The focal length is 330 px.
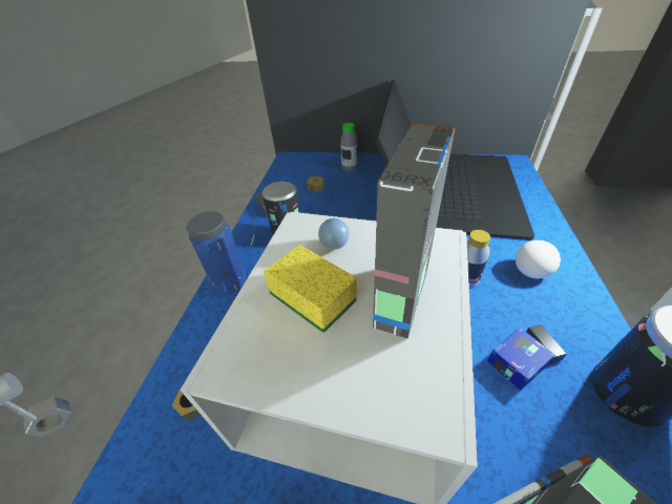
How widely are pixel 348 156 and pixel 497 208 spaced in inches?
15.32

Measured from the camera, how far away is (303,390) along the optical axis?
289mm

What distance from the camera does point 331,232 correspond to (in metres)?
0.394

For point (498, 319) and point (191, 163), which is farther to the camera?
point (191, 163)

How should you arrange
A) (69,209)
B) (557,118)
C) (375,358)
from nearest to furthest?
(375,358) → (557,118) → (69,209)

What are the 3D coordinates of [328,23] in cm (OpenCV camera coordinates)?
(-1.9, -53.7, 76.8)

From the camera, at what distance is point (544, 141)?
3.817 ft

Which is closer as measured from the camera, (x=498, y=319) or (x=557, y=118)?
(x=498, y=319)

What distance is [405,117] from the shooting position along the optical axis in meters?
0.844

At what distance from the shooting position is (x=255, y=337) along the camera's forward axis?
331 millimetres

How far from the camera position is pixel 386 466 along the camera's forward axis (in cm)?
37.9

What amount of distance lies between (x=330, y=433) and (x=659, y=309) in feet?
1.322

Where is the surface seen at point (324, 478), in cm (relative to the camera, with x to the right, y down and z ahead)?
(-1.3, 26.4, 38.1)

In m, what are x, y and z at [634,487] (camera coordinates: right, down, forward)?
(0.182, 0.143, 0.199)

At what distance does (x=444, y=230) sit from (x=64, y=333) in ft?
5.043

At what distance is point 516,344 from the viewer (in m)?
0.456

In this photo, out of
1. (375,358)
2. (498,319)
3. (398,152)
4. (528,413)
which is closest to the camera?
(398,152)

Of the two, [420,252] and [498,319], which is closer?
[420,252]

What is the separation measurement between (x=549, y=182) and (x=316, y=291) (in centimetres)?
205.7

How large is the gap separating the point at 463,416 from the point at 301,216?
0.320 m

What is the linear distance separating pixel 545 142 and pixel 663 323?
1020 mm

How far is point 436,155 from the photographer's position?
235mm

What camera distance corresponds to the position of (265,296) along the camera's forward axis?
370 millimetres
